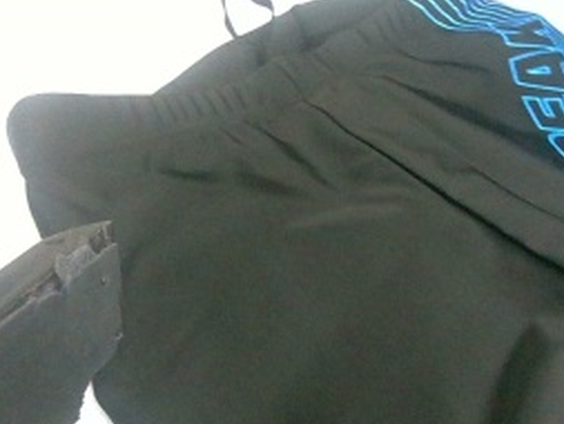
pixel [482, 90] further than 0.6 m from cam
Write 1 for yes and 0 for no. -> 0
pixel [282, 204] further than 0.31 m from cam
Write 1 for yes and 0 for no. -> 0
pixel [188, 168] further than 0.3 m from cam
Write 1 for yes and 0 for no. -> 0
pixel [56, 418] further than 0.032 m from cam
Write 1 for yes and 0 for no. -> 1
